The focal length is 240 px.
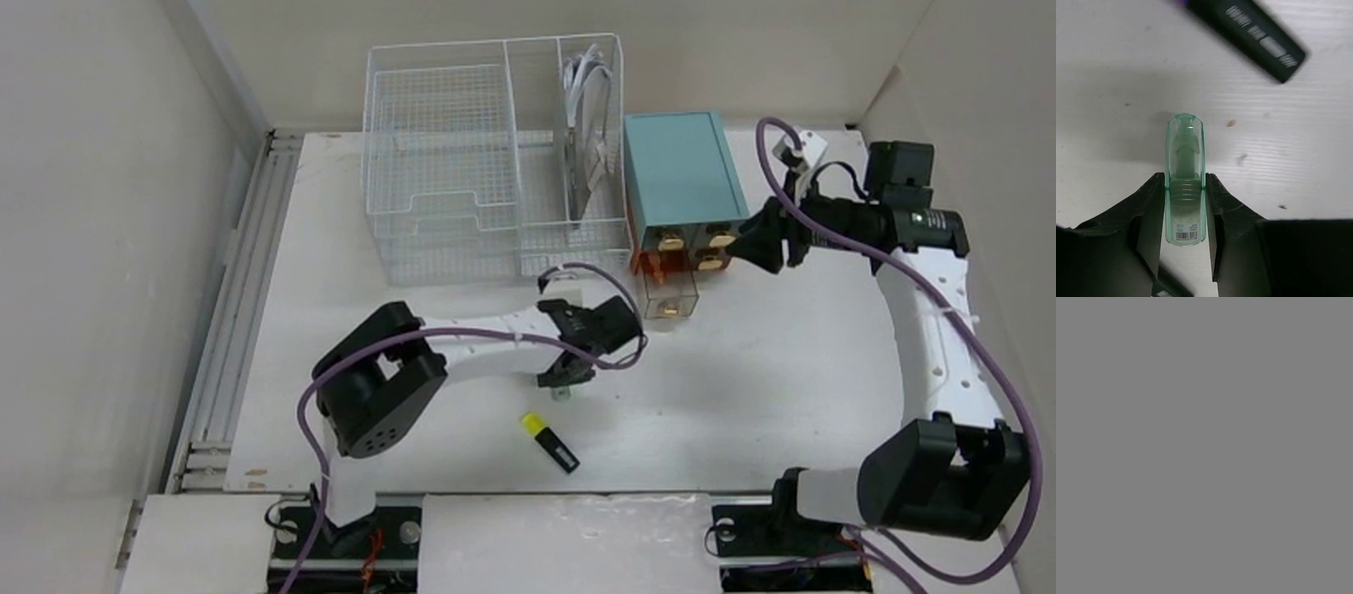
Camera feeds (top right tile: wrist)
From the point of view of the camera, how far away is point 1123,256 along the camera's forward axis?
5.9 cm

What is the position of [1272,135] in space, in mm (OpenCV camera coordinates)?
(47, -9, 170)

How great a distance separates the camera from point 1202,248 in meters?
0.205

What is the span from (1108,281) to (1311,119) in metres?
0.155

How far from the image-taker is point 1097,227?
0.219 ft

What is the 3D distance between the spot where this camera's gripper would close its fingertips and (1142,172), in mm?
45

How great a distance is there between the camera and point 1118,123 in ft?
0.541

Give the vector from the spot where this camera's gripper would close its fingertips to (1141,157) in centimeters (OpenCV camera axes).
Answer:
(-3.3, -1.2, 2.5)

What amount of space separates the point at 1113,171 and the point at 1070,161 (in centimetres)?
3.3

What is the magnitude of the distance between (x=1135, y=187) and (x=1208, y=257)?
9.0 centimetres

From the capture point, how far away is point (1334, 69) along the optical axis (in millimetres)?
156

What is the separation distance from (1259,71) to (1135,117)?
0.086 m

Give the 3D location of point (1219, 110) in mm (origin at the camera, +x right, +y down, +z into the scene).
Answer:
(10, -25, 163)

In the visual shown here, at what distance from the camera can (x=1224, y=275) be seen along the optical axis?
0.213ft

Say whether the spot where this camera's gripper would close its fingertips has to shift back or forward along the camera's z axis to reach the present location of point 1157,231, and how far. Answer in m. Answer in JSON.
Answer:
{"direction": "back", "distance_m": 0.040}

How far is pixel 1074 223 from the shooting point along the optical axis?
19.4cm

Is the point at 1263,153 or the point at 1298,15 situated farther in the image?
the point at 1263,153

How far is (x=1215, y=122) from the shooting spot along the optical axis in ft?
0.545

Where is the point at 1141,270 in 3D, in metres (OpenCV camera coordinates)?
(-0.021, 0.040, 0.078)

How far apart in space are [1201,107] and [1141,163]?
0.197 feet

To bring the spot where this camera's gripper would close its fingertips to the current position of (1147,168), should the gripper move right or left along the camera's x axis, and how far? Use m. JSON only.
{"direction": "left", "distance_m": 0.030}

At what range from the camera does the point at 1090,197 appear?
0.607 feet

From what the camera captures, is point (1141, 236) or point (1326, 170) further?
point (1326, 170)

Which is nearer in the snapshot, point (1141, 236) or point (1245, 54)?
point (1141, 236)

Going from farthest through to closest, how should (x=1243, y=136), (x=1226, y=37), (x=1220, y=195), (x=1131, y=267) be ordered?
(x=1243, y=136) → (x=1226, y=37) → (x=1220, y=195) → (x=1131, y=267)

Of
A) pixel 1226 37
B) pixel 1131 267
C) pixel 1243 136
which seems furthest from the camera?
pixel 1243 136

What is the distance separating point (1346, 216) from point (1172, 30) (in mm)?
189
